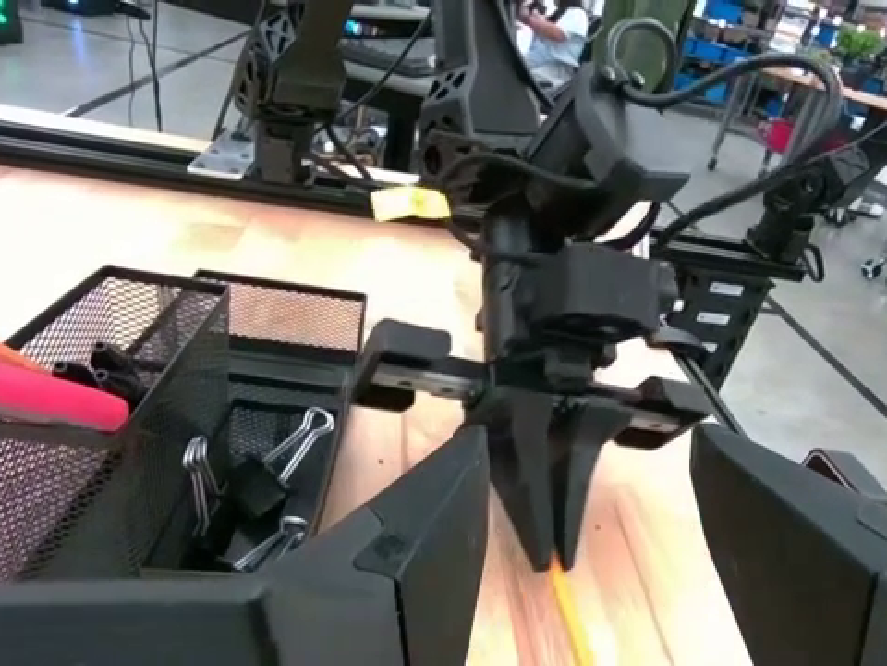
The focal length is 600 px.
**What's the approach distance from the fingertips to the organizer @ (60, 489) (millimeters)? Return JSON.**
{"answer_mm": 56}

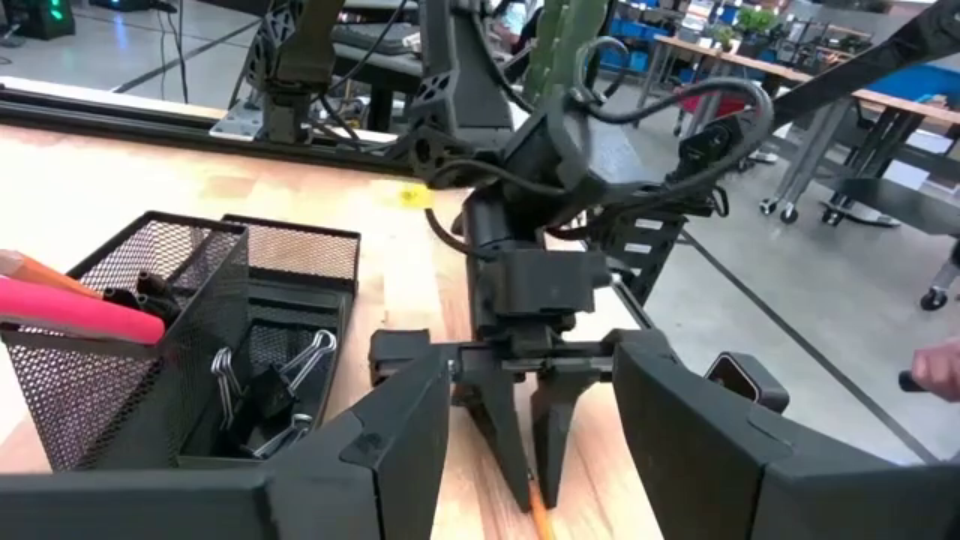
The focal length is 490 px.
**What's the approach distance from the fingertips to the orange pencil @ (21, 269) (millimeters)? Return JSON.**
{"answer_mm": 27}

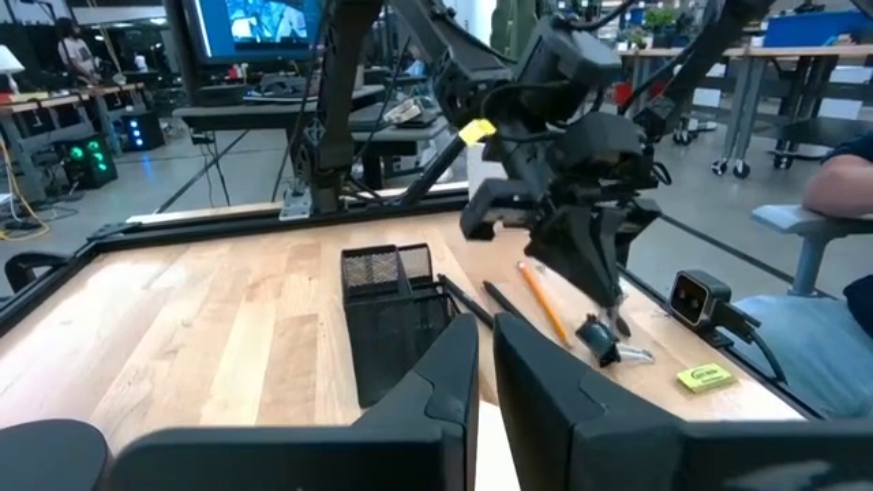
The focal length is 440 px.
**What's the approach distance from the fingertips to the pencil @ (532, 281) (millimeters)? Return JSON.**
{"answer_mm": 396}

